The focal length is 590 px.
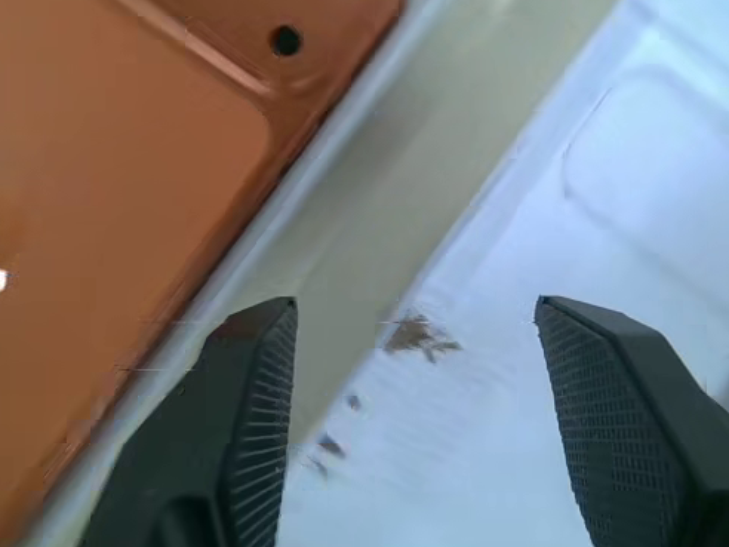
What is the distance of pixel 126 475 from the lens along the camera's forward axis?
6.1 centimetres

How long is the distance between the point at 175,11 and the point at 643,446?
12.3 cm

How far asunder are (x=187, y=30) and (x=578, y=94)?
0.325 ft

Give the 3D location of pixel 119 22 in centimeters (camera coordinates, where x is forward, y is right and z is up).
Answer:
(12.6, -5.3, 5.4)

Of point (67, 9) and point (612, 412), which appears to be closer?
point (612, 412)

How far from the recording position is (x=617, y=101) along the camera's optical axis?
0.154 metres

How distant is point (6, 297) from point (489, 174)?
0.114 meters

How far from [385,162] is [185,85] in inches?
2.02

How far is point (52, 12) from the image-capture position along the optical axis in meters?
0.125

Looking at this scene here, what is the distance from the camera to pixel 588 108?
0.154 metres

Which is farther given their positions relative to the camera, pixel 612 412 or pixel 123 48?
pixel 123 48

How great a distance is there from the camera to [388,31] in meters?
0.138

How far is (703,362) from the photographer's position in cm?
14.9

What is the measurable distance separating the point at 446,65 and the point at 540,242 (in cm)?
5.2

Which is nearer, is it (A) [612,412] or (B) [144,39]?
(A) [612,412]

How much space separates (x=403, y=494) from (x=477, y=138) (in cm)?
9.2

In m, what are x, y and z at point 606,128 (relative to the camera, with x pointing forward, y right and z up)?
(0.154, 0.064, 0.038)

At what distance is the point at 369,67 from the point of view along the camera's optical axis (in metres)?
0.138

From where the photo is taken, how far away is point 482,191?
15.0 cm

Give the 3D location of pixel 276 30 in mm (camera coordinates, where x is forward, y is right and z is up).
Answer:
(129, -19, 54)

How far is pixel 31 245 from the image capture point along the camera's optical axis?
0.120 m
